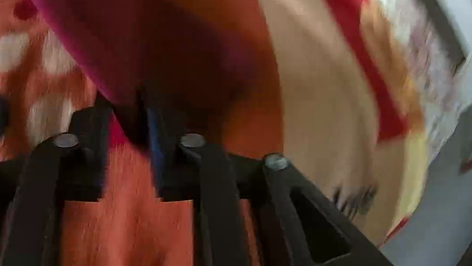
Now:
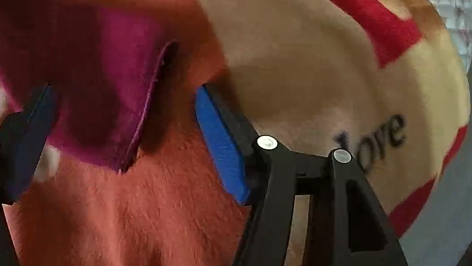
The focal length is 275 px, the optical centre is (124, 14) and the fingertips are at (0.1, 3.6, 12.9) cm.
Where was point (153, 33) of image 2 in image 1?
[222, 50]
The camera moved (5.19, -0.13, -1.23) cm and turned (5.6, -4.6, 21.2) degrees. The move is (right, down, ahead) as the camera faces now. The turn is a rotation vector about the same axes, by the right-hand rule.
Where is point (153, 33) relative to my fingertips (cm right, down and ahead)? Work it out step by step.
Same point in image 1: (222, 50)
Lens distortion: small
With the camera's turn undone = (222, 50) rotated by (-5.6, 4.6, -21.2) degrees = (260, 35)
Shift in x = 260 − 153 = 107 px
Pixels from centre = 260 − 124 = 136 px
Depth = (focal length × move right − pixels from centre × move ahead) ÷ shift = (275 × 5.19 − 136 × (-1.23)) ÷ 107 = (1427.25 − (-167.28)) ÷ 107 = 1594.53 ÷ 107 = 14.9 cm
Right of the camera = (x − centre x) × depth ÷ focal length = (153 − 124) × 14.9 ÷ 275 = 1.6 cm
Down from the camera = (y − centre y) × depth ÷ focal length = (33 − 14) × 14.9 ÷ 275 = 1.0 cm
Offset = (right, down, depth) − fingertips = (1.6, 1.0, 14.9) − (0.1, 3.6, 12.9) = (1.5, -2.6, 2.0) cm
Between the fingers? no
